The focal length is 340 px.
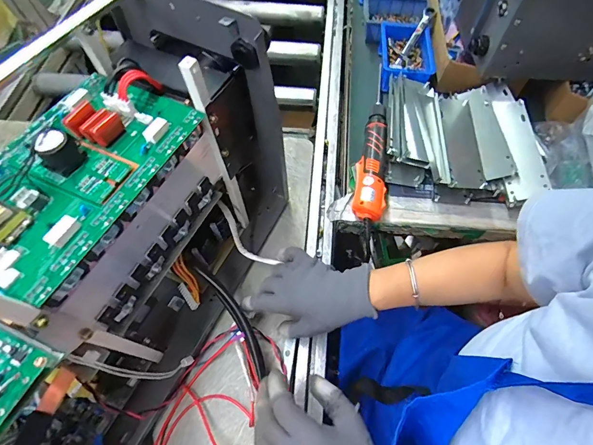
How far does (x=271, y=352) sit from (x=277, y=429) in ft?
0.473

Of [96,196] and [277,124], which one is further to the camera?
[277,124]

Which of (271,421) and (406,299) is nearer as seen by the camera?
(271,421)

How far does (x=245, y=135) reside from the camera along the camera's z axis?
1.485ft

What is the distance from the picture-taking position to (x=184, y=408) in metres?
0.445

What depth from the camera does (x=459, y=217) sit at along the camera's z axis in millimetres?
516

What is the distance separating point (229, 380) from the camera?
0.457m

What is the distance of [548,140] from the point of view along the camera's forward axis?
0.575m

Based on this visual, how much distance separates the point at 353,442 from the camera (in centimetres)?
31.5

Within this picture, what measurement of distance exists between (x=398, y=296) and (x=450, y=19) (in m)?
0.603

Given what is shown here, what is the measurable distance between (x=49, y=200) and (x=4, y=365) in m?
0.122

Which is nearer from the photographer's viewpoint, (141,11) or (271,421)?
(271,421)

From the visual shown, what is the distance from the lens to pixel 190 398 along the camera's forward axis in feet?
1.472

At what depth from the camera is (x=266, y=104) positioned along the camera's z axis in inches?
15.58

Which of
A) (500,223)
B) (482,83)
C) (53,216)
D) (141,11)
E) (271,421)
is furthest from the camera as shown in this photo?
(482,83)

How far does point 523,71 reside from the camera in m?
0.559

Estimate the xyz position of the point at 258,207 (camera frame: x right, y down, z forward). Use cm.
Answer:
(-6.0, -2.5, 56.6)

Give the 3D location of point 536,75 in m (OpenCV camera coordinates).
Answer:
(0.430, -0.264, 0.559)

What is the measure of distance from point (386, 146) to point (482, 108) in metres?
0.194

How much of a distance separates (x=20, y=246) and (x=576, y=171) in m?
0.690

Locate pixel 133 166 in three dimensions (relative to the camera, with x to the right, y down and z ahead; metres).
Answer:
(-0.137, -0.048, 0.303)

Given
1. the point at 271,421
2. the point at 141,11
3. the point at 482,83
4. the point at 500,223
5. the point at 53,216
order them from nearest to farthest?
the point at 53,216
the point at 271,421
the point at 141,11
the point at 500,223
the point at 482,83

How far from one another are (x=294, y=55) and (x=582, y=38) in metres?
0.563
